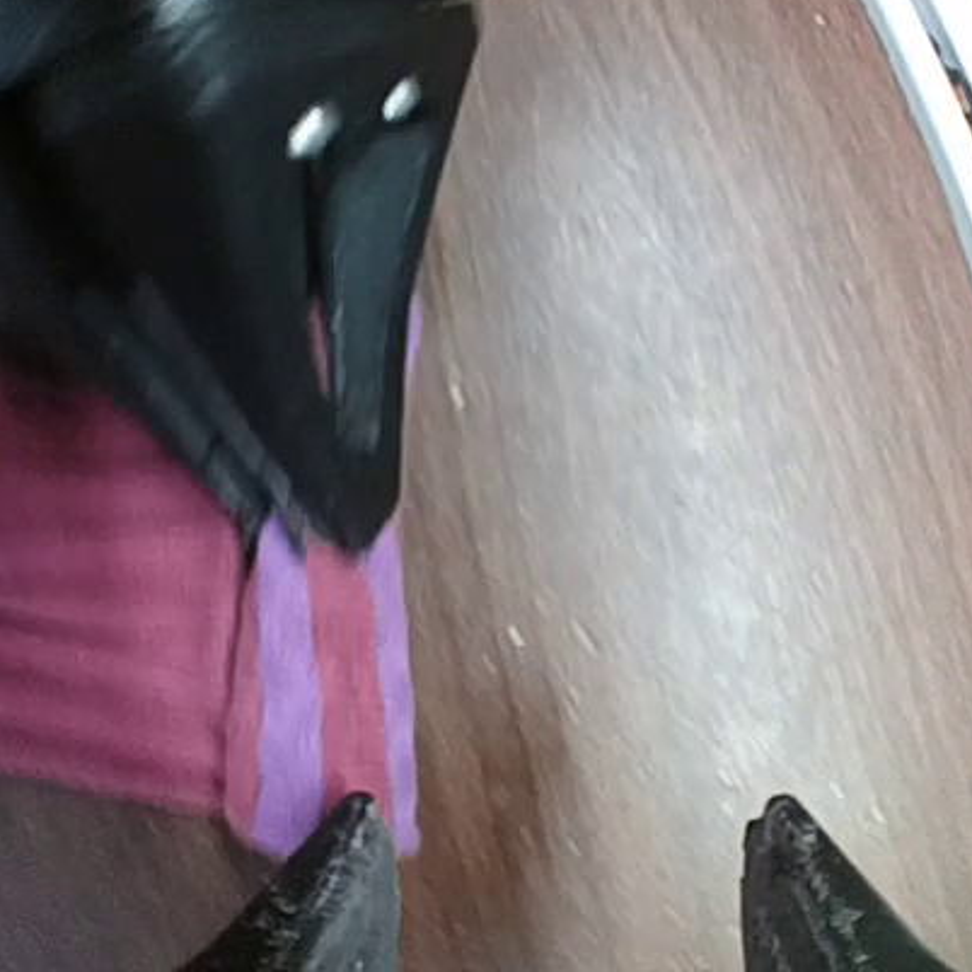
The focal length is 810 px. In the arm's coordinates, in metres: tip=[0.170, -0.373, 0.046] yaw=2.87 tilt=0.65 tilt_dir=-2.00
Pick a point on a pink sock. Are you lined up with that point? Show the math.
Pink sock: at (10, 591)
Where the gripper would land if it went straight down: (542, 770)
Offset right in the picture: about -0.095 m
Offset up in the picture: about 0.027 m
Picture right, in the arm's axes = (cos(yaw), sin(yaw)) = (cos(2.87), sin(2.87)) = (-0.963, 0.268)
Picture up, in the arm's axes = (-sin(yaw), cos(yaw)) = (-0.268, -0.963)
Move = offset right * picture right + offset up * picture up = -0.095 * (-0.963, 0.268) + 0.027 * (-0.268, -0.963) = (0.084, -0.051) m
Target = tip + move = (0.170, -0.373) + (0.084, -0.051) = (0.254, -0.424) m
Length of the move = sqrt(0.084^2 + (-0.051)^2) = 0.098 m
Lined up (within 0.02 m)? 0.098 >= 0.02, so no
